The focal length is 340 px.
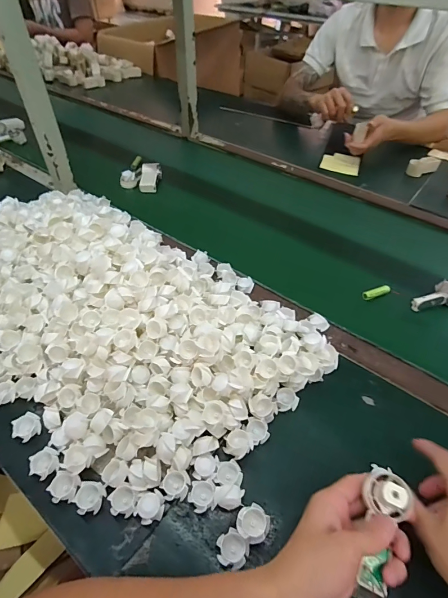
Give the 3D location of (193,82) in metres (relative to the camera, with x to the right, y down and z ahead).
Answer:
(-0.085, -0.612, 0.971)

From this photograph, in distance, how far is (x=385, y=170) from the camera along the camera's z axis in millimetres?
916

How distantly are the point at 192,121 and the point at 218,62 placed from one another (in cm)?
98.5

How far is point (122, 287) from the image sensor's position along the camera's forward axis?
47.2cm

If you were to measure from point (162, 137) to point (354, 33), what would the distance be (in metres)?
0.694

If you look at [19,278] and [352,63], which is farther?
[352,63]

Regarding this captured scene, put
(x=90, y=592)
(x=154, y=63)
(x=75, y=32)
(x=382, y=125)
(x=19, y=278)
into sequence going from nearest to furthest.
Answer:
(x=90, y=592) < (x=19, y=278) < (x=382, y=125) < (x=154, y=63) < (x=75, y=32)

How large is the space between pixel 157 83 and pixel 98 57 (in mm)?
277

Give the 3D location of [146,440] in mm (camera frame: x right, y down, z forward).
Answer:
(-90, 162, 395)

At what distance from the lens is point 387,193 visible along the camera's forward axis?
87.3cm

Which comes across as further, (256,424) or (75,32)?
(75,32)

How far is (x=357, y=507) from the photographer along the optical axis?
1.063 ft

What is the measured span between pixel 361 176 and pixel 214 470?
81.1 cm

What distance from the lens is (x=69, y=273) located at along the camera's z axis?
0.530 metres

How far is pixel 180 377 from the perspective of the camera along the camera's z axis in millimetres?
445

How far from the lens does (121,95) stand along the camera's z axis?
5.248 feet

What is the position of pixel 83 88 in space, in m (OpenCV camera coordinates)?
(-0.606, -0.904, 1.477)

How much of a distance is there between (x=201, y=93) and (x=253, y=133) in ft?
0.780

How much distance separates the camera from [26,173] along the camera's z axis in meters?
0.937

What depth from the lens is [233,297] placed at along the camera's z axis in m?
0.530

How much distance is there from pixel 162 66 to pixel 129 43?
7.18 inches

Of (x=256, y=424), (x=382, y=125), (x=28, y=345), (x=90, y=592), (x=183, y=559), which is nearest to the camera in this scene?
(x=90, y=592)

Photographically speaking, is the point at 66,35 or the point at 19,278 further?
the point at 66,35
